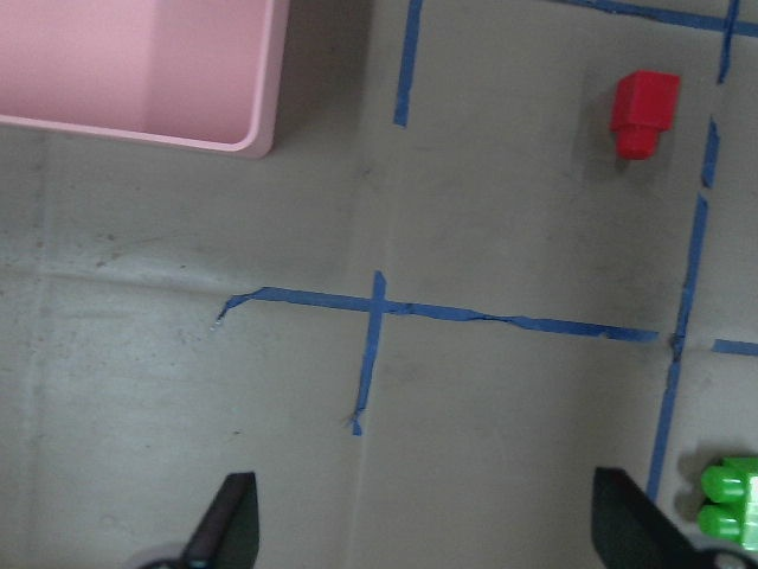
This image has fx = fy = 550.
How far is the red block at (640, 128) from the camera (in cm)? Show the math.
Actual size ≈ 5.9 cm
Edges: (635, 159), (651, 72)
Size in the image = √((651 - 635)² + (159 - 72)²) = 88 px
Depth = focal length × actual size / size in the image = 550 × 5.9 / 88 = 36.9 cm
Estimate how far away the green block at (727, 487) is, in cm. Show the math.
Actual size ≈ 6.0 cm
Edges: (727, 458), (727, 538)
Size in the image = 538 - 458 = 80 px
Depth = focal length × actual size / size in the image = 550 × 6.0 / 80 = 41.2 cm
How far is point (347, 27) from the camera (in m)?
0.398
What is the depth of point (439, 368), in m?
0.424
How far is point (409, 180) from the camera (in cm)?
41.0
